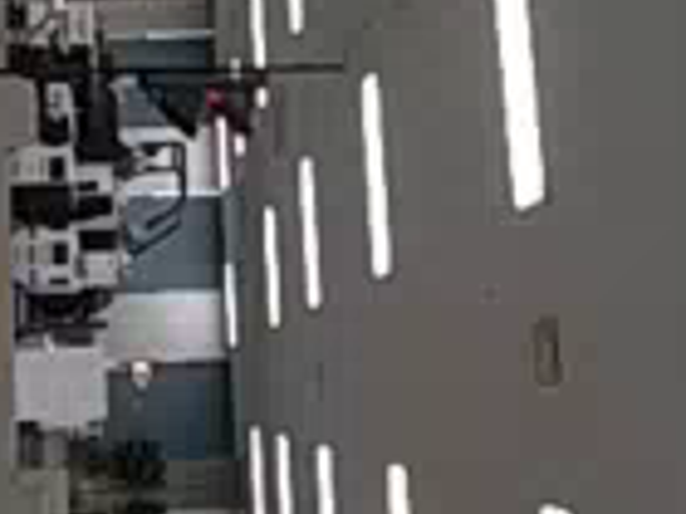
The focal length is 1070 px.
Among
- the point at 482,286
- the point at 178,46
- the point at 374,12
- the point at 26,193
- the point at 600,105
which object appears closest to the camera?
the point at 600,105

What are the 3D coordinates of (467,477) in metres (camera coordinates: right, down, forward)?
(0.555, 1.050, 5.332)

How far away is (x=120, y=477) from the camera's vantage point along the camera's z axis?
49.192ft

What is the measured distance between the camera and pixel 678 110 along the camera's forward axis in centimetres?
337.2

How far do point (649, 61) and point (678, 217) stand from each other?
1.657 feet

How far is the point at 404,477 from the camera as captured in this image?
647.2cm

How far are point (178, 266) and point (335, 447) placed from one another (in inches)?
301.93

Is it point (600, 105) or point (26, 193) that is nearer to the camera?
point (600, 105)

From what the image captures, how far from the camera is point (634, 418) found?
12.130 feet

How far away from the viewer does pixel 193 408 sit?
15.34 metres

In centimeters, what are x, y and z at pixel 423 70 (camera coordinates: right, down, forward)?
(38.7, -97.8, 584.6)

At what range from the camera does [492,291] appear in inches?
194.88

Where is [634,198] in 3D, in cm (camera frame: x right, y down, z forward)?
(87.8, -18.4, 365.1)

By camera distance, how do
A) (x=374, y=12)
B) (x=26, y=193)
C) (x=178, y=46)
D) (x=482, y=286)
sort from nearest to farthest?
(x=482, y=286)
(x=374, y=12)
(x=26, y=193)
(x=178, y=46)

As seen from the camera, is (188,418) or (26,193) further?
(188,418)

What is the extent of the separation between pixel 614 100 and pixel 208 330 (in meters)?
12.14

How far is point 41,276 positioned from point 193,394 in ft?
21.21

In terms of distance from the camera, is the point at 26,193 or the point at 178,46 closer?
the point at 26,193

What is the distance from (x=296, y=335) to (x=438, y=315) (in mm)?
4364

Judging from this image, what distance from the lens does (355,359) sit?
7.64 metres

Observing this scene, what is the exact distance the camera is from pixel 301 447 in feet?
32.17

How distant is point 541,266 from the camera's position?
14.451ft

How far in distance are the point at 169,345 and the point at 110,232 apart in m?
5.51
